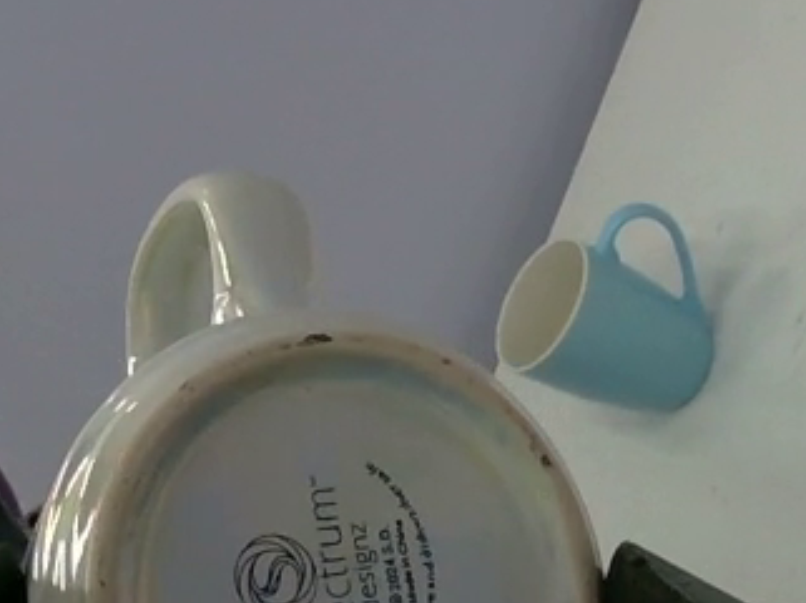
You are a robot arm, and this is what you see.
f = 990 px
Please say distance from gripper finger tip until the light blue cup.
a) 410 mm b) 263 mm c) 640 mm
a
